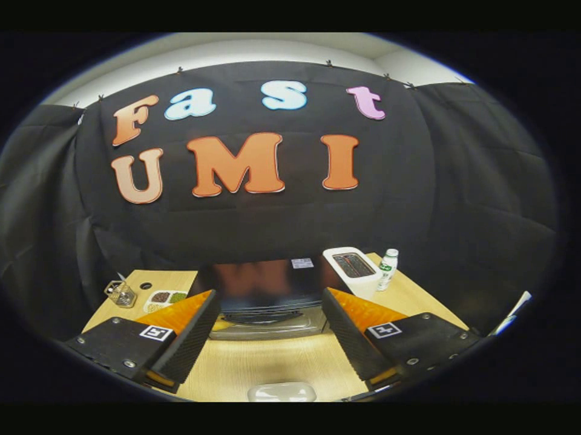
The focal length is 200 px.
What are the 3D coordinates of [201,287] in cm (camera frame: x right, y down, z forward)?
(-21.9, 20.2, 43.0)

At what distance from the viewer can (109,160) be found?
61.6 centimetres

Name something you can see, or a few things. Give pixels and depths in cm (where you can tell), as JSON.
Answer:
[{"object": "white divided dish", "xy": [166, 298], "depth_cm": 59.1}, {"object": "small clear glass jar", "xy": [121, 294]}, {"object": "toaster oven", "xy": [268, 296], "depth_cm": 39.9}, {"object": "small plastic bottle", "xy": [388, 269], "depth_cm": 62.2}, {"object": "desk", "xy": [265, 365], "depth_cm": 34.9}, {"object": "white toaster", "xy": [353, 269], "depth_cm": 60.5}]

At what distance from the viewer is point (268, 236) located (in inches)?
33.59

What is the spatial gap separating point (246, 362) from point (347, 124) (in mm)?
1009

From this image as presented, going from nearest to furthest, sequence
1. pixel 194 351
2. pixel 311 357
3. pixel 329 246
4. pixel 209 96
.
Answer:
pixel 194 351
pixel 311 357
pixel 209 96
pixel 329 246

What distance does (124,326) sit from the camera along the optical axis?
0.056m

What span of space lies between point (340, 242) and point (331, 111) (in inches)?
26.60

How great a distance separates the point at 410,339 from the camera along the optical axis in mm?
58

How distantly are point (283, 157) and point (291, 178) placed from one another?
0.328ft

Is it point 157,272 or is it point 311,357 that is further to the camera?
point 157,272

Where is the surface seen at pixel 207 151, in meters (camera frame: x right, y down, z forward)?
(-0.316, -0.300, 0.690)

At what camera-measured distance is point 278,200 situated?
80.2 centimetres

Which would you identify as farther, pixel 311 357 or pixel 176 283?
pixel 176 283

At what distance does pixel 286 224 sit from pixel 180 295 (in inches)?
21.84

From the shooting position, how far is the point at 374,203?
0.865 metres

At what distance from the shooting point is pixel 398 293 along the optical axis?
0.634 m

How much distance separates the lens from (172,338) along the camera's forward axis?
64mm
